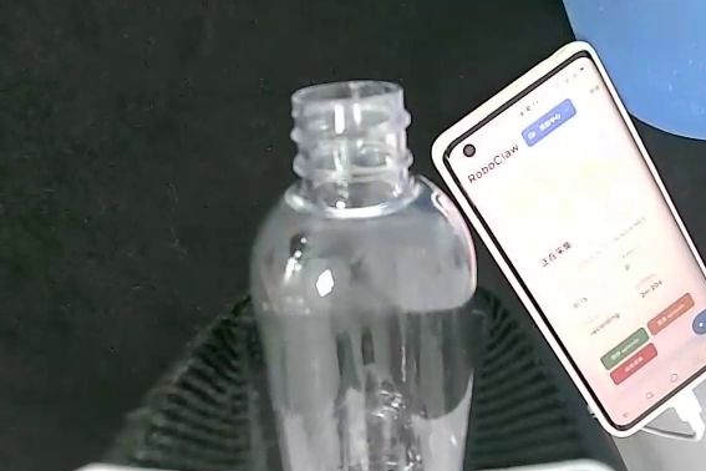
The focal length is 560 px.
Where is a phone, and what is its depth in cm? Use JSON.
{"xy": [579, 239], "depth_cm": 23.2}
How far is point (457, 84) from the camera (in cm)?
21.4
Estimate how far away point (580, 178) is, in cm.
22.7
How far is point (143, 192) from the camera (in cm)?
20.1
